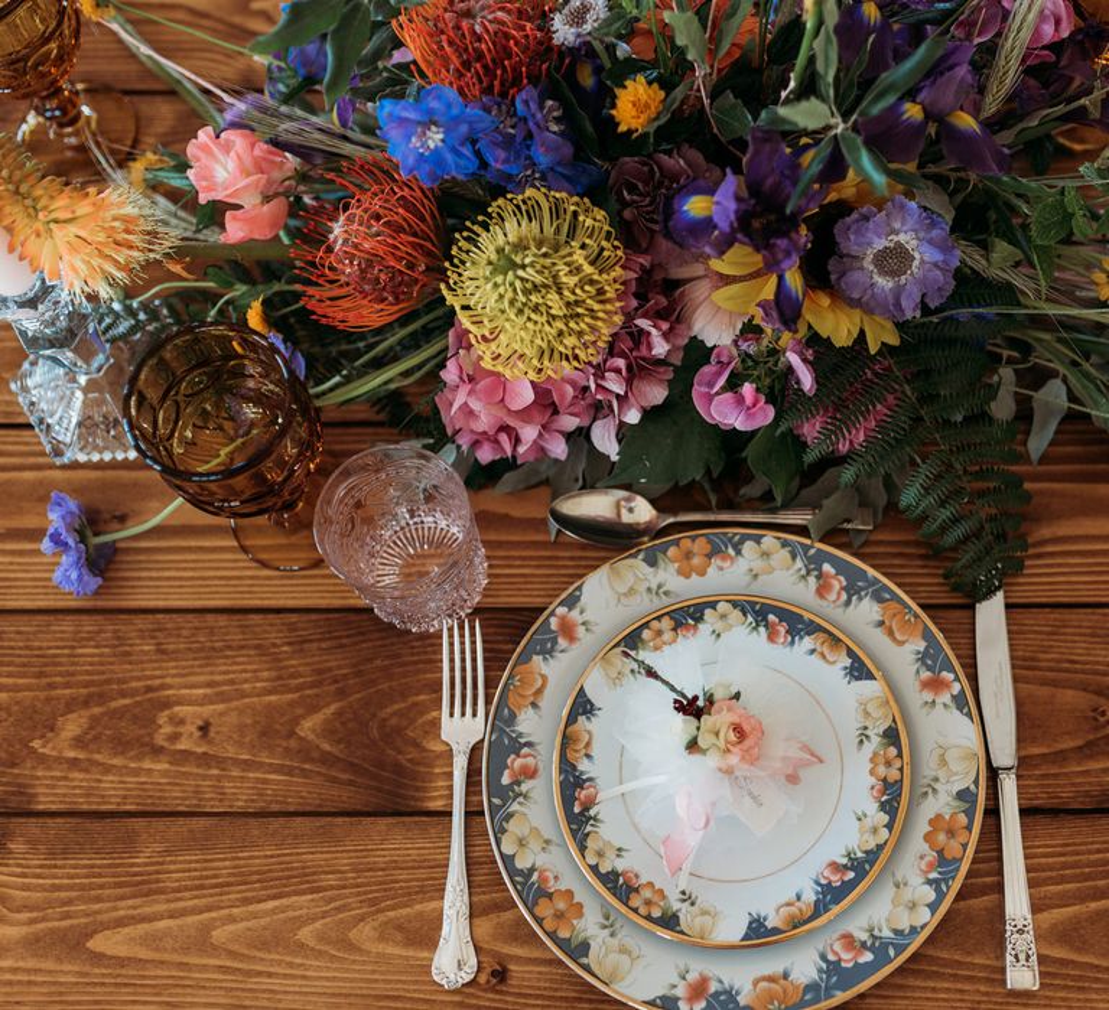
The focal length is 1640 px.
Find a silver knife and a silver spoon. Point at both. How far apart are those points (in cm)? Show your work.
Silver knife: at (1007, 784), depth ≈ 84.9 cm
Silver spoon: at (646, 520), depth ≈ 90.6 cm
Gap in the image plane ≈ 22.9 cm
Depth gap = 90.6 - 84.9 = 5.7 cm
Straight-line distance = √(gap in the image plane² + depth gap²) = √(22.9² + 5.7²) = 23.6 cm
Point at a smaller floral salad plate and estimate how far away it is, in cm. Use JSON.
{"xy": [729, 771], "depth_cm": 84.6}
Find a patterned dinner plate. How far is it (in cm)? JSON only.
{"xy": [813, 950], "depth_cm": 83.2}
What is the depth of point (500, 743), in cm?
87.5
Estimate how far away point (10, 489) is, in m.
0.963
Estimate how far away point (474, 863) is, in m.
0.869
